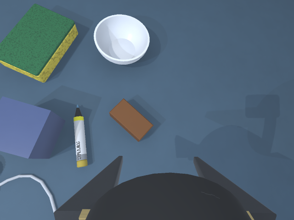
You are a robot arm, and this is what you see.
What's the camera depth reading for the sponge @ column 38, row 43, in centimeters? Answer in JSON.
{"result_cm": 26}
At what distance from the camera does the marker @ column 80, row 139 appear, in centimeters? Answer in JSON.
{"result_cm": 25}
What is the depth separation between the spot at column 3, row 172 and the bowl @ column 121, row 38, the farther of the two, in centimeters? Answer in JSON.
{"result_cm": 8}
